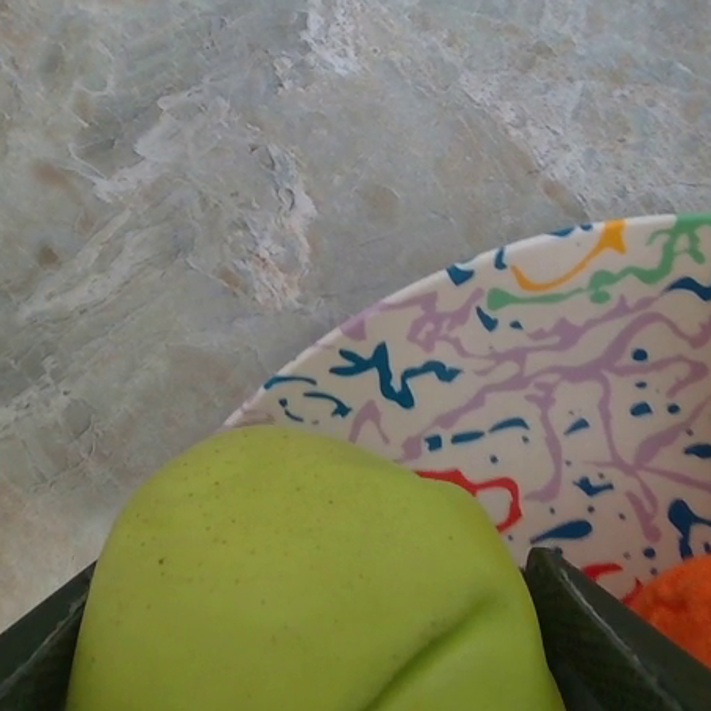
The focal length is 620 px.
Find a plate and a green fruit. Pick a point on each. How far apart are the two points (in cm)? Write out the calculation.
Plate: pixel (563, 375), depth ~ 12.1 cm
Green fruit: pixel (290, 585), depth ~ 7.1 cm
Gap across the image ~ 5.7 cm
Depth gap = 12.1 - 7.1 = 5.0 cm
Total distance = sqrt(gap across the image**2 + depth gap**2) = sqrt(5.7**2 + 5.0**2) = 7.6 cm
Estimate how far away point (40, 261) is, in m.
0.131
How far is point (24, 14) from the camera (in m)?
0.131
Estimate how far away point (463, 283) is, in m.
0.114
